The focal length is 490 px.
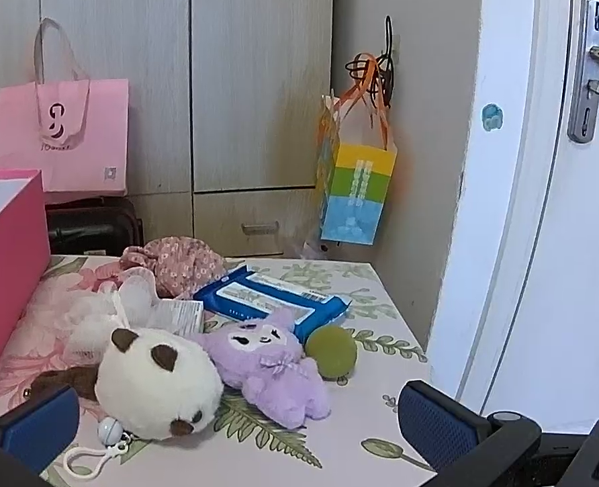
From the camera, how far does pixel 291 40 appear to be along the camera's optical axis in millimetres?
1158

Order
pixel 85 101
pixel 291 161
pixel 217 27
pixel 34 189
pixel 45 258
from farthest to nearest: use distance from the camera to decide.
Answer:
pixel 291 161, pixel 217 27, pixel 85 101, pixel 45 258, pixel 34 189

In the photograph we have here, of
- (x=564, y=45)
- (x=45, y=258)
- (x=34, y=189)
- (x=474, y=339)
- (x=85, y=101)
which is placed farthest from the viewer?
(x=85, y=101)

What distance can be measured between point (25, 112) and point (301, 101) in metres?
0.664

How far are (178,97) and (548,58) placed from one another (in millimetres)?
828

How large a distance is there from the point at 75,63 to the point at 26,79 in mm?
124

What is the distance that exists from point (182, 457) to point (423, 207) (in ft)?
1.964

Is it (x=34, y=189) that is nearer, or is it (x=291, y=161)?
(x=34, y=189)

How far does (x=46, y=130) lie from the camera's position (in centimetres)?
96.6

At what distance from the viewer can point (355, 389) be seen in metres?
0.377

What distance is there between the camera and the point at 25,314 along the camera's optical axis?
16.68 inches

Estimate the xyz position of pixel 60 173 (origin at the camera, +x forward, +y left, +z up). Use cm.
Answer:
(97.3, 50.3, 15.5)

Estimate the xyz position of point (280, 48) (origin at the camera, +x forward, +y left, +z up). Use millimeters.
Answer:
(1158, 37, 477)

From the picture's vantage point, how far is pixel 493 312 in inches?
29.93

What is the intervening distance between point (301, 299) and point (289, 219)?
2.965ft

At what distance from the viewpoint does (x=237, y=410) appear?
1.125 feet

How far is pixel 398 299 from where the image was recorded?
34.72 inches

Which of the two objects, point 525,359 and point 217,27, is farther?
point 217,27

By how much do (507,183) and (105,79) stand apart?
32.83 inches

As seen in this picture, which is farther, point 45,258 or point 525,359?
point 525,359

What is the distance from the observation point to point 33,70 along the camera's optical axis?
997 millimetres

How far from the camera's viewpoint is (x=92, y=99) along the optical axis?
0.990m

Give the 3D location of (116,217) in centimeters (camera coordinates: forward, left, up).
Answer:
(101.7, 38.8, 5.7)
